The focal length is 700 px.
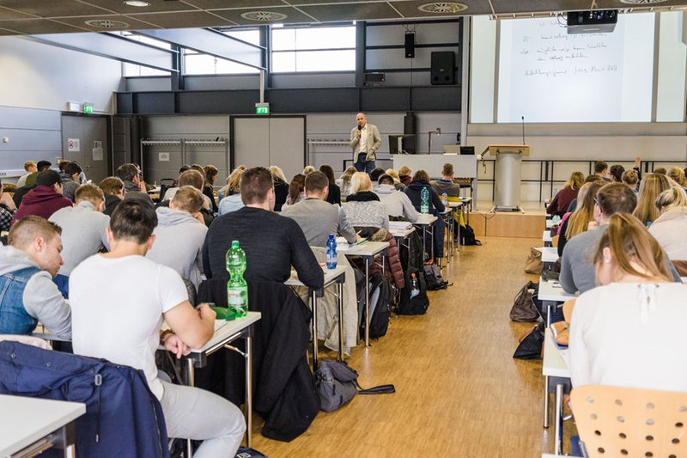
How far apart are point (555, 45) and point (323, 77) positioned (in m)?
5.51

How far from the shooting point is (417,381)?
4730 mm

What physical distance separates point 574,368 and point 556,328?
0.80 m

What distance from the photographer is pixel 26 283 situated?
9.45 feet

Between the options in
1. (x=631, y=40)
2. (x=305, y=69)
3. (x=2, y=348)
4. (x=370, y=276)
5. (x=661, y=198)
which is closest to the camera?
(x=2, y=348)

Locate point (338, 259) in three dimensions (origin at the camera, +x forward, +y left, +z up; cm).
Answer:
(521, 4, -23)

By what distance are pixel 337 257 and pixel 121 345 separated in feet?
9.03

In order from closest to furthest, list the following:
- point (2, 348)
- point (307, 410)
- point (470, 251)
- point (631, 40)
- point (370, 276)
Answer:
point (2, 348) < point (307, 410) < point (370, 276) < point (470, 251) < point (631, 40)

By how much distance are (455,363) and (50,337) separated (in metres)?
3.02

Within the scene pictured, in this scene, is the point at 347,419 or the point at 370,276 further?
the point at 370,276

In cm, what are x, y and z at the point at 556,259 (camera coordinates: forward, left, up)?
(494, -151, -22)

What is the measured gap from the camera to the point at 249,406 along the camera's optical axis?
11.6ft

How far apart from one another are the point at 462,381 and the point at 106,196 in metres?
3.66

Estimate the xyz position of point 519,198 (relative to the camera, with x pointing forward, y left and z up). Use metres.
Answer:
(13.83, -3.50, 0.61)

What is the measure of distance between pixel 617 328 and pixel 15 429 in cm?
173

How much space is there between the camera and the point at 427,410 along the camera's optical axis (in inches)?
165

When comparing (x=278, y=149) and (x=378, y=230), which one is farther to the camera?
(x=278, y=149)

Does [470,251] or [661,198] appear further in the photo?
[470,251]

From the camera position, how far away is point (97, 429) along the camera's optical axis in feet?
7.19

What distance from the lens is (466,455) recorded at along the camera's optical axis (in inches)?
139

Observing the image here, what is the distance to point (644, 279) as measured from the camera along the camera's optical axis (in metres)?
2.21

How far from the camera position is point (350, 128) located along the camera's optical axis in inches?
640

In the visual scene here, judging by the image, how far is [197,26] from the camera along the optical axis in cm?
834
